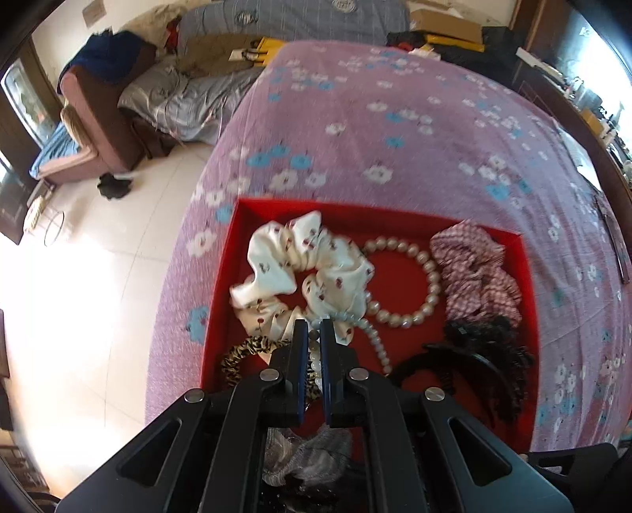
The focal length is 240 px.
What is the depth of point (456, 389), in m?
0.14
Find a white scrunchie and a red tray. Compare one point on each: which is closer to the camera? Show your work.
White scrunchie: at (279, 250), depth ≈ 14.3 cm
Red tray: at (360, 223), depth ≈ 16.9 cm
Depths: 14.3 < 16.9
Answer: white scrunchie
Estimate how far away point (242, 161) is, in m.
0.21
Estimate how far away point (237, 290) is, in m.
0.13
